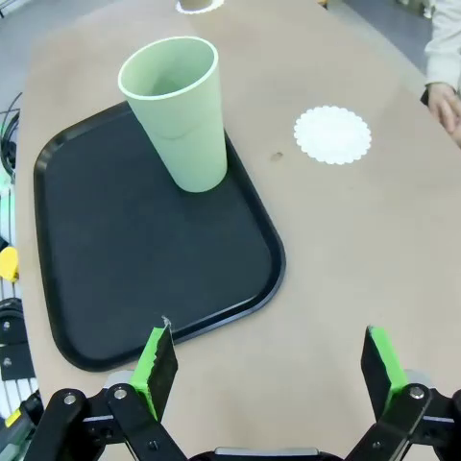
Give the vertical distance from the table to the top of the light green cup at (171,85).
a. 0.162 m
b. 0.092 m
a. 0.162 m
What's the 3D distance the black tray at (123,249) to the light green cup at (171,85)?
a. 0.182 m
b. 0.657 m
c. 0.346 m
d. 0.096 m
a. 0.182 m
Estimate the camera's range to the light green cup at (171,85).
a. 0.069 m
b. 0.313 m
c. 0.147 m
b. 0.313 m
